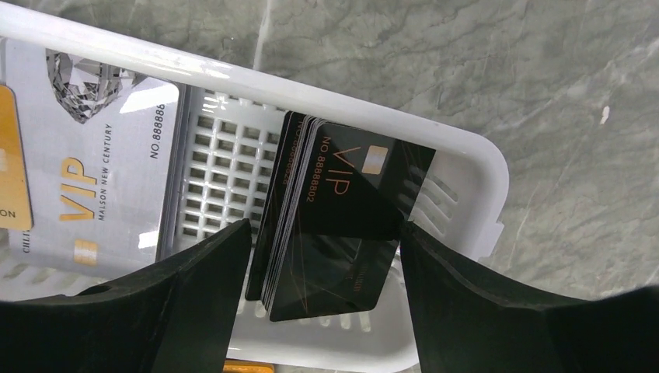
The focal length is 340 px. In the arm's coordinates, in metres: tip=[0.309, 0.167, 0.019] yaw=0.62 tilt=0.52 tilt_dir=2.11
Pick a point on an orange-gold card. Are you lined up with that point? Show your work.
Orange-gold card: at (15, 198)
Where the gripper would land: (322, 227)
Error right in the image ~ -0.113 m
Error up in the image ~ 0.022 m
Image right, in the arm's axes = (cos(yaw), sin(yaw)) = (cos(0.62), sin(0.62)) = (0.814, 0.581)
Image up, in the arm's axes = (-sin(yaw), cos(yaw)) = (-0.581, 0.814)
Move = error right * image right + error up * image up = -0.113 * (0.814, 0.581) + 0.022 * (-0.581, 0.814) = (-0.105, -0.048) m
New position = tip + move = (0.309, 0.167) + (-0.105, -0.048) = (0.204, 0.119) m
Distance to move = sqrt((-0.105)**2 + (-0.048)**2) = 0.115 m
Lined up (within 0.02 m)? 0.115 >= 0.02, so no
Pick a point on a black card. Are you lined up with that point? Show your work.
Black card: at (367, 169)
Where the gripper would land: (322, 227)
Error right in the image ~ 0.016 m
Error up in the image ~ 0.034 m
Image right, in the arm's axes = (cos(yaw), sin(yaw)) = (cos(0.62), sin(0.62)) = (0.814, 0.581)
Image up, in the arm's axes = (-sin(yaw), cos(yaw)) = (-0.581, 0.814)
Move = error right * image right + error up * image up = 0.016 * (0.814, 0.581) + 0.034 * (-0.581, 0.814) = (-0.007, 0.037) m
New position = tip + move = (0.309, 0.167) + (-0.007, 0.037) = (0.302, 0.204) m
Distance to move = sqrt((-0.007)**2 + 0.037**2) = 0.038 m
Lined up (within 0.02 m)? 0.038 >= 0.02, so no
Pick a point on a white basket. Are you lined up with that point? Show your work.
White basket: at (360, 342)
Where the gripper would land: (322, 227)
Error right in the image ~ 0.015 m
Error up in the image ~ -0.043 m
Image right, in the arm's axes = (cos(yaw), sin(yaw)) = (cos(0.62), sin(0.62)) = (0.814, 0.581)
Image up, in the arm's axes = (-sin(yaw), cos(yaw)) = (-0.581, 0.814)
Move = error right * image right + error up * image up = 0.015 * (0.814, 0.581) + (-0.043) * (-0.581, 0.814) = (0.037, -0.026) m
New position = tip + move = (0.309, 0.167) + (0.037, -0.026) = (0.346, 0.141) m
Distance to move = sqrt(0.037**2 + (-0.026)**2) = 0.045 m
Lined up (within 0.02 m)? 0.045 >= 0.02, so no
